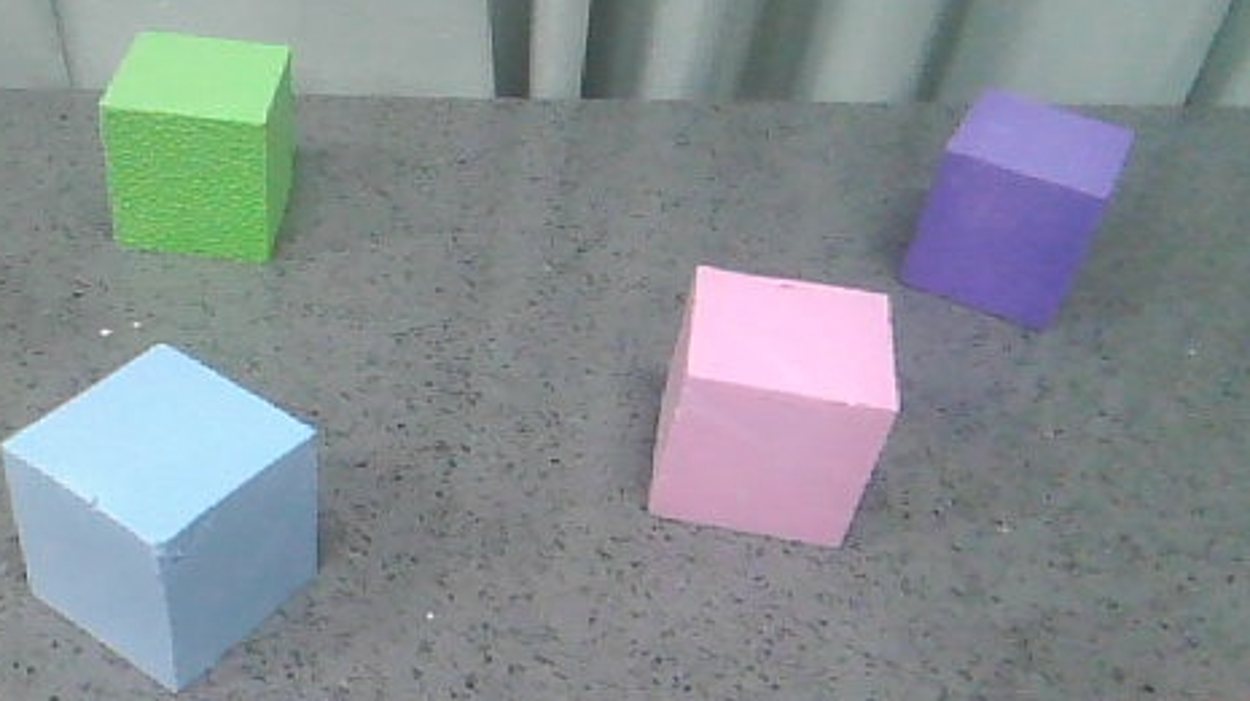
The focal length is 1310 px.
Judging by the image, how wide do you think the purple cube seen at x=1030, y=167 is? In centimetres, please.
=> Around 5.9 cm.
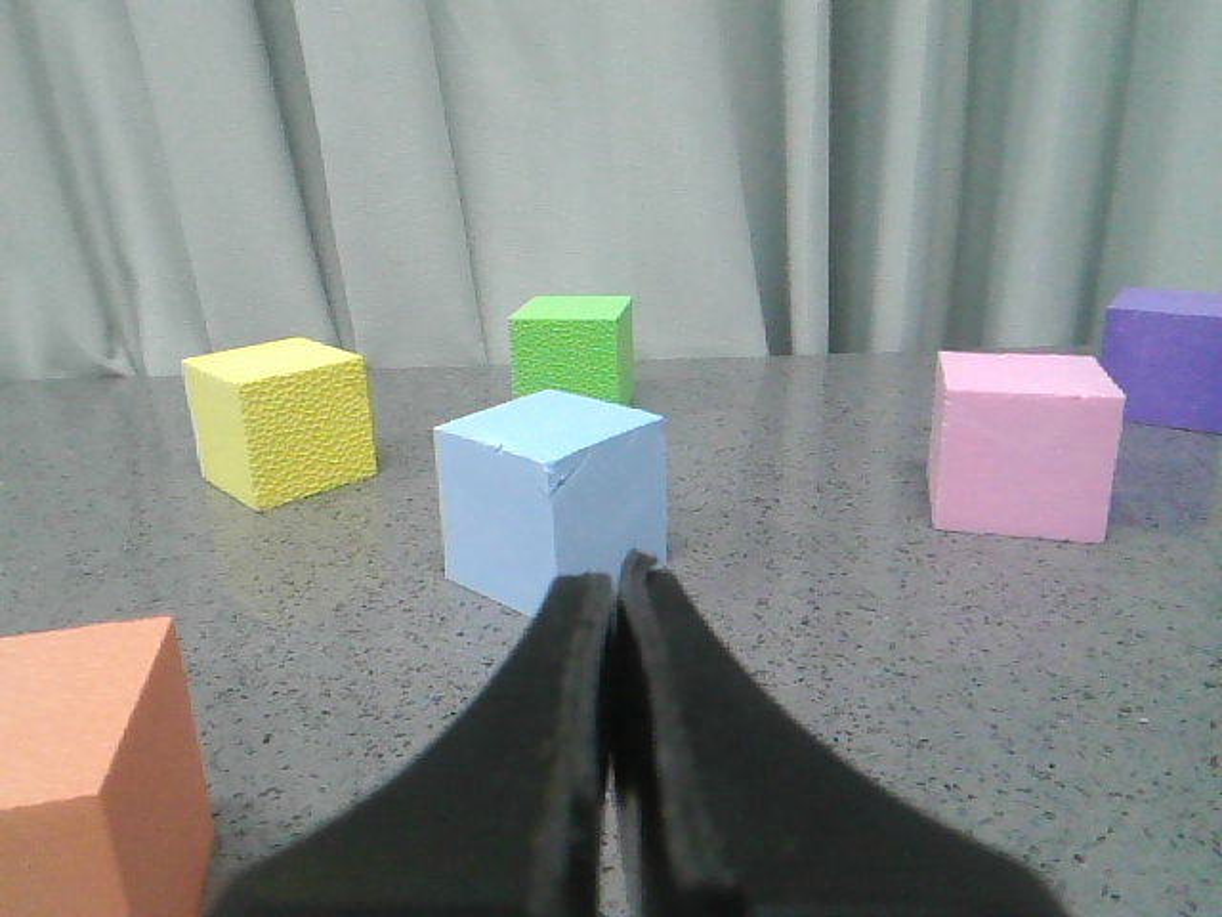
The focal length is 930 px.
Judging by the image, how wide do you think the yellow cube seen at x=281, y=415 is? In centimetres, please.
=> Around 8.2 cm.
